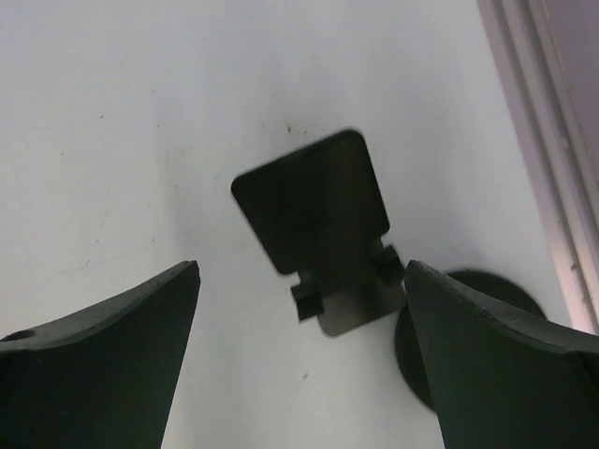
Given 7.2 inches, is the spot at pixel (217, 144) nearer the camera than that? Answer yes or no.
no

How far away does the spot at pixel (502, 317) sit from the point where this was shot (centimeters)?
about 8.7 centimeters

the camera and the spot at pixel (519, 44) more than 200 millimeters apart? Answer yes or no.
yes

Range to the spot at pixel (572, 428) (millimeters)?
about 61 millimeters

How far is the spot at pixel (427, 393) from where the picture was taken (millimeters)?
about 267 millimeters

